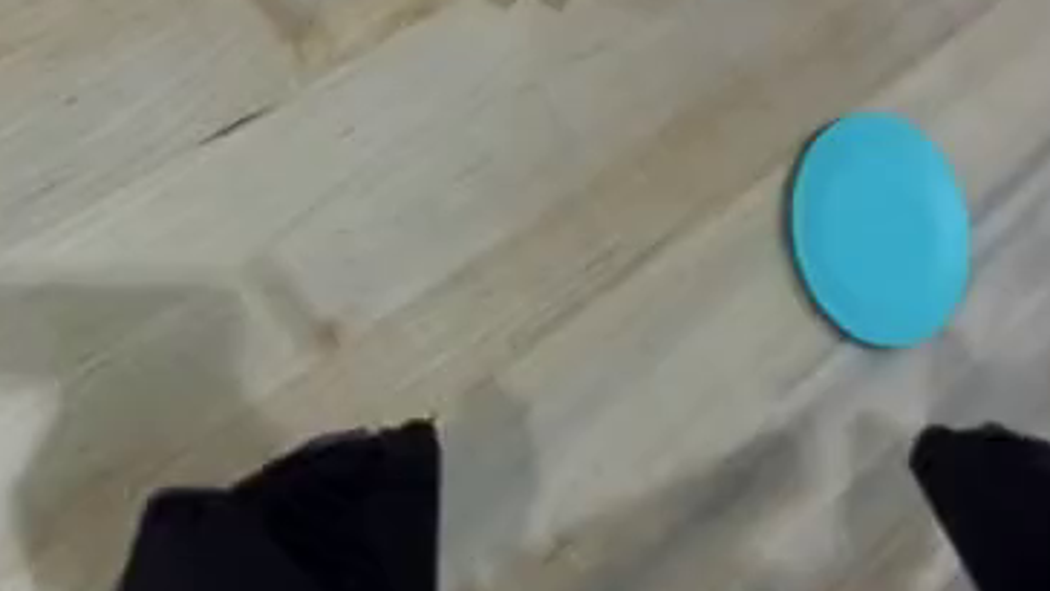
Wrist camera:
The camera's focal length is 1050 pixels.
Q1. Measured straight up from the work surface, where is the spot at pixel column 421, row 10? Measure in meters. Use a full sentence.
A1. Relative to the work surface, the height of the spot at pixel column 421, row 10 is 0.000 metres.

